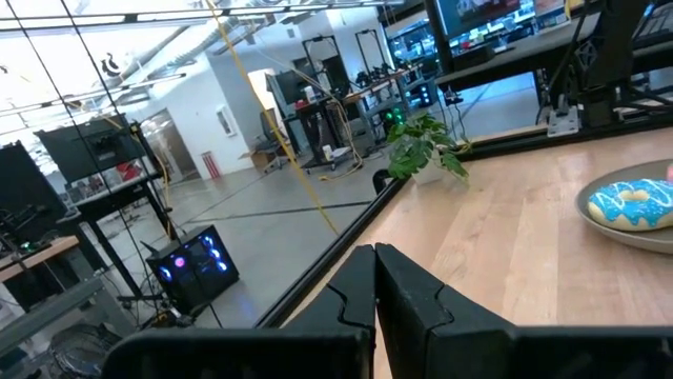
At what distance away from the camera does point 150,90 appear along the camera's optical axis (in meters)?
5.030

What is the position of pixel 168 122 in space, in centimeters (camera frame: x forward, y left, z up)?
(520.5, 262.1, 108.0)

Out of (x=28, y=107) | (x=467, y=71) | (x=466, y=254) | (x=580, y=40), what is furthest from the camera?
(x=28, y=107)

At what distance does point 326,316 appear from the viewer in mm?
61

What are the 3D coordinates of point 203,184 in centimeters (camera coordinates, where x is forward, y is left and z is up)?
(539.1, 215.4, 13.0)

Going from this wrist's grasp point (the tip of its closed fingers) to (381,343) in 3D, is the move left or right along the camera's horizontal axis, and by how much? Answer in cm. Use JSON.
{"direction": "right", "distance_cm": 3.3}

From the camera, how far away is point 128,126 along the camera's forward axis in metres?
2.410

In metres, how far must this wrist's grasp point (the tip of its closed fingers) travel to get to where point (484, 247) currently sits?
0.370

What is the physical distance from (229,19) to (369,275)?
5.721 m

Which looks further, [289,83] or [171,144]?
[171,144]

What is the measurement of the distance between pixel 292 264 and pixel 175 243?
0.817 m

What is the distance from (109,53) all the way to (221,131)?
174.8cm

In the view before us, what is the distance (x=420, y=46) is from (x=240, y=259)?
3.771 metres

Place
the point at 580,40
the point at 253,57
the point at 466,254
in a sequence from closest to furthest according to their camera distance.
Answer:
the point at 466,254
the point at 580,40
the point at 253,57

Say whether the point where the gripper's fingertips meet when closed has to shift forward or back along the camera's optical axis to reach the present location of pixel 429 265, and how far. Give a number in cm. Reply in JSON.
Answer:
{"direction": "forward", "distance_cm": 33.2}

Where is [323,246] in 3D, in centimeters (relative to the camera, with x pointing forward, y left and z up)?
(250.7, 11.7, -39.6)

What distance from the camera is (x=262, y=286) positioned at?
2282 mm

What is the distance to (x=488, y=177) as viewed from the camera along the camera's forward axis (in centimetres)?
62.2

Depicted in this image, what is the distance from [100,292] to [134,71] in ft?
12.601

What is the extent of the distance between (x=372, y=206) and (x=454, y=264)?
10.07 inches

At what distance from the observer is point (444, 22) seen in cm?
111.0

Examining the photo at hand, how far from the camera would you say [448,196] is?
24.14 inches

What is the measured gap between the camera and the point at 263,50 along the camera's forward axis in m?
5.132

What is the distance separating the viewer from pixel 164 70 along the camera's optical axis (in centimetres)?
497.0

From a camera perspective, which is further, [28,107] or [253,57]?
[253,57]

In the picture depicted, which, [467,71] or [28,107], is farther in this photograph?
[28,107]

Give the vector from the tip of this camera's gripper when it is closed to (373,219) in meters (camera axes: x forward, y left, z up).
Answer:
(0.530, -0.055, -0.031)
